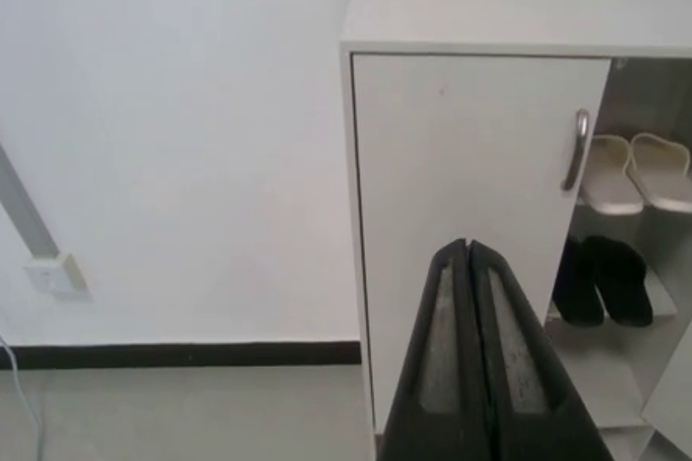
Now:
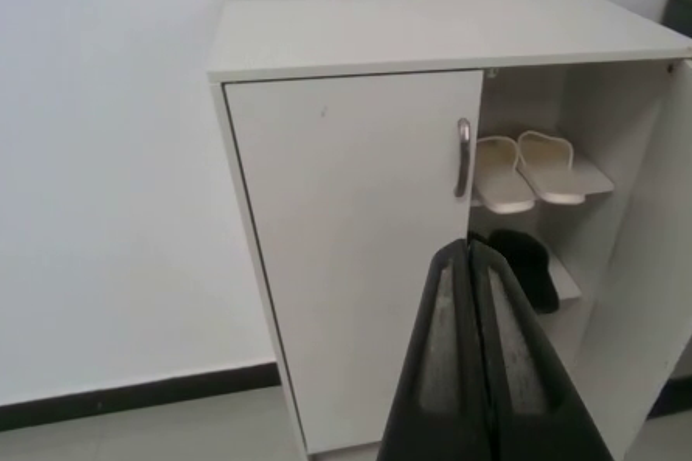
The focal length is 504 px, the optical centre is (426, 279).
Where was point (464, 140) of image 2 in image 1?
[580, 133]
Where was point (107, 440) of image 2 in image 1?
[194, 391]
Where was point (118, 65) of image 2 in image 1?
[250, 39]
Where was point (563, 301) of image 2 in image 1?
[658, 317]
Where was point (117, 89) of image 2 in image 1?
[246, 61]
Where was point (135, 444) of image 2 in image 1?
[218, 399]
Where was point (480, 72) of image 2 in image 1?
[607, 61]
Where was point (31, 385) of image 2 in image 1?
[137, 331]
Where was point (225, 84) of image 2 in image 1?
[354, 54]
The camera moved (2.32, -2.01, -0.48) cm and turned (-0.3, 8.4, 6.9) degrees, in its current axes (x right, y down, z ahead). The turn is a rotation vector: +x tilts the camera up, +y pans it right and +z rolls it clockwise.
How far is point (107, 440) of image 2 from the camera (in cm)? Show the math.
Match in image 1: (194, 391)
Lens distortion: small
Corrected for the turn = (194, 391) rotated by (0.3, -8.4, -6.9) degrees = (115, 431)
Parallax in y = 431 - 440 = -9 px, too small to triangulate
Depth by eye ≈ 107.4 cm
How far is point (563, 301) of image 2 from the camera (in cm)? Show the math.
Match in image 1: (658, 317)
Lens distortion: small
Corrected for the turn = (658, 317) rotated by (0.3, -8.4, -6.9) degrees = (576, 290)
Parallax in x = 576 - 563 = 13 px
Pixels from centre = 576 - 426 = 150 px
Depth = (focal length × move right - pixels from centre × move ahead) / parallax = (504 × 2.32 - 150 × (-0.48)) / 13 = (1169.28 - (-72)) / 13 = 1241.28 / 13 = 95.5 cm
